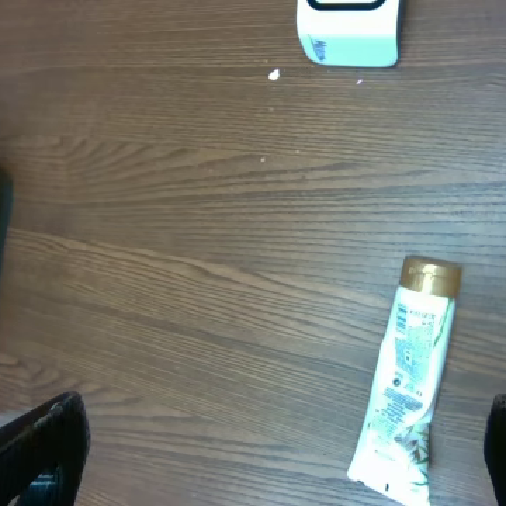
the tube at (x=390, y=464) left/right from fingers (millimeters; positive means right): +88
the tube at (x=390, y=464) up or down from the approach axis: down
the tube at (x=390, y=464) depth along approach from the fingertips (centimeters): 20.2
